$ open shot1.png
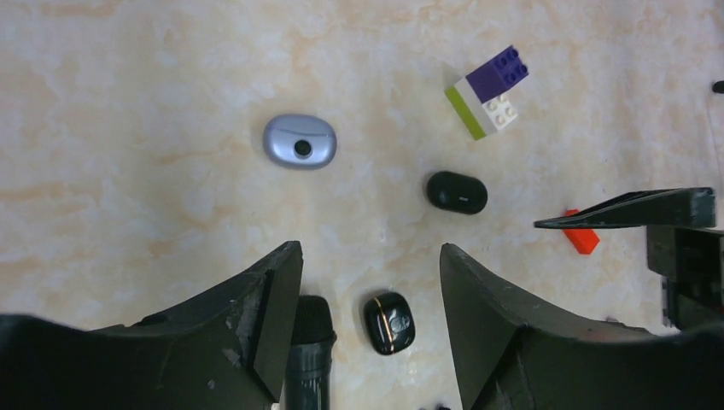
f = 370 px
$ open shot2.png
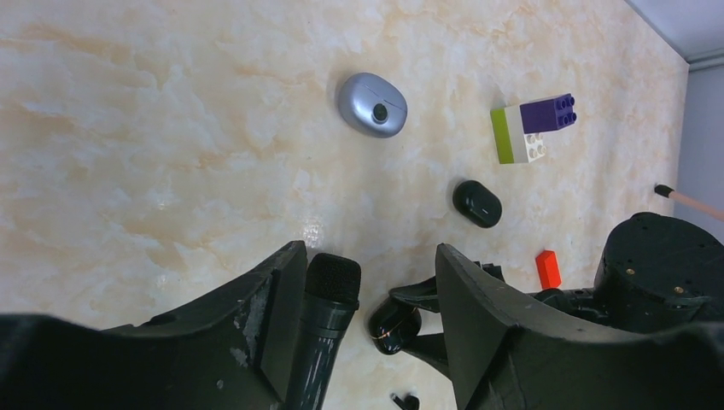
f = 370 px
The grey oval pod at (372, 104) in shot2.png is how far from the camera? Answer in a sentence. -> The distance from the camera to the grey oval pod at (372, 104) in shot2.png is 30.4 centimeters.
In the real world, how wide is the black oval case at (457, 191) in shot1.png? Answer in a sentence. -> A grasp on the black oval case at (457, 191) in shot1.png requires a jaw opening of about 3.8 centimeters.
